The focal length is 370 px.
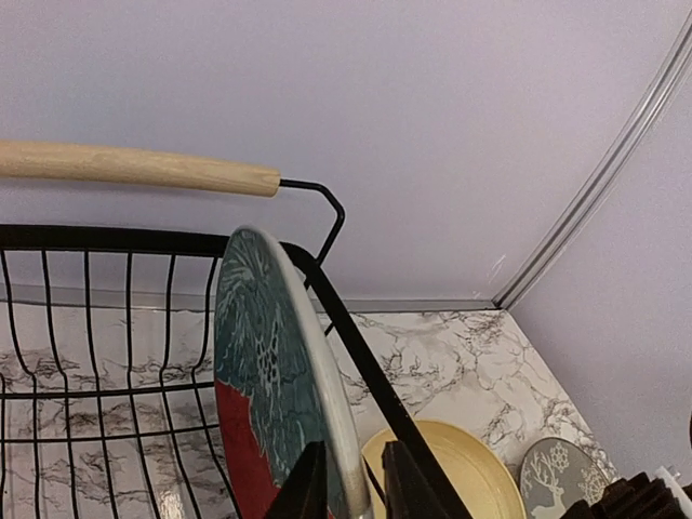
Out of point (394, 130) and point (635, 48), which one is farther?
point (635, 48)

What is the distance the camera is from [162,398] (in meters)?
0.26

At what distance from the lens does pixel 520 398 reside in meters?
0.47

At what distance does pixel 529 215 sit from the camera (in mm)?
537

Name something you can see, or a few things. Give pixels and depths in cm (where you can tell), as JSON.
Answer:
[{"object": "red plate", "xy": [242, 454], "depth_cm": 17.3}, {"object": "teal leaf-shaped plate", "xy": [270, 347]}]

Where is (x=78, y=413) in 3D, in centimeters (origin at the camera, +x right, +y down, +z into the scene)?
(-21.3, 11.3, 21.2)

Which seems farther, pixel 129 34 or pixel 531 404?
pixel 531 404

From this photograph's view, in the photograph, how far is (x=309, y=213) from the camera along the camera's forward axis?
0.37m

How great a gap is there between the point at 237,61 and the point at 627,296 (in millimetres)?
643

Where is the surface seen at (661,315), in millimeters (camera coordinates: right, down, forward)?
(500, 78, 442)

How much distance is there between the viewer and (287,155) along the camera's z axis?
31.3 centimetres

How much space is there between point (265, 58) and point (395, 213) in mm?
230

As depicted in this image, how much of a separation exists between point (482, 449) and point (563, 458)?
0.561ft

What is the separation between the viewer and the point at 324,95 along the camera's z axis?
28.7 centimetres

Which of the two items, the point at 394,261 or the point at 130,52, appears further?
the point at 394,261

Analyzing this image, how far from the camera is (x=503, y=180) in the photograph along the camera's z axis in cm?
45.3

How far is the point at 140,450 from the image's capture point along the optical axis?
0.722 ft

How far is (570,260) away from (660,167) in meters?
0.24
